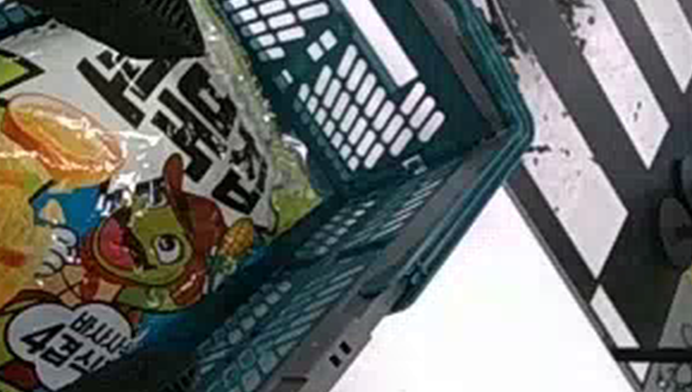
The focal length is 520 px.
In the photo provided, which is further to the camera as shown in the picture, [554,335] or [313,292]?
[554,335]

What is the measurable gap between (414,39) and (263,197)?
122 mm

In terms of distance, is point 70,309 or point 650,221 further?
point 650,221

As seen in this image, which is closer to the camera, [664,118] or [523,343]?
[523,343]

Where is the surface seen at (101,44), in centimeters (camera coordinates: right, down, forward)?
(-10.9, -6.8, 24.5)

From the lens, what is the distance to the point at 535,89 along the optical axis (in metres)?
1.824

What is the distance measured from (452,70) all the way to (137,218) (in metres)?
0.160

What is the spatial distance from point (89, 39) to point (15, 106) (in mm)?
45

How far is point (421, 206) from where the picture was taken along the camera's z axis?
0.772 ft

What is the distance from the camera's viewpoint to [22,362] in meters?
0.215

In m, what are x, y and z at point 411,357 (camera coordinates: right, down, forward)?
(0.048, 0.116, 0.368)

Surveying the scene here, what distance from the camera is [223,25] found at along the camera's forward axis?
1.045 feet

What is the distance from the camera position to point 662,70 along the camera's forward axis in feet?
8.148

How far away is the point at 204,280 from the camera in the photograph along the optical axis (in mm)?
267

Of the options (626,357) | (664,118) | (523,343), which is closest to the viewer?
(523,343)

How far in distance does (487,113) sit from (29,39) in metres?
0.209

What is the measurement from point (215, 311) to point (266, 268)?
4.0 cm

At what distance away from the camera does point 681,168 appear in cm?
231.9

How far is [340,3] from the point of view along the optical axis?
0.901 ft

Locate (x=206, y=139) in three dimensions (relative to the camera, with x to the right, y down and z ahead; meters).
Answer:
(-0.071, -0.029, 0.274)

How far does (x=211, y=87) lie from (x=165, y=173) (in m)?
0.058

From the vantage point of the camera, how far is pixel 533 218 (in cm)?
165.1

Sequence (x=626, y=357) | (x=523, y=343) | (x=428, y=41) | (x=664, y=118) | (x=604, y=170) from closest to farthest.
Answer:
(x=428, y=41) → (x=523, y=343) → (x=626, y=357) → (x=604, y=170) → (x=664, y=118)
